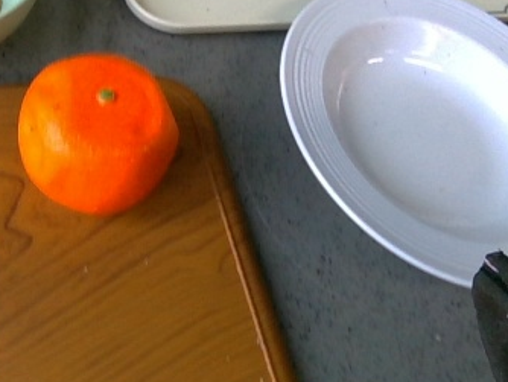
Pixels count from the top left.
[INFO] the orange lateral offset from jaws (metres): left by 0.039
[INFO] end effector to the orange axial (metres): 0.142
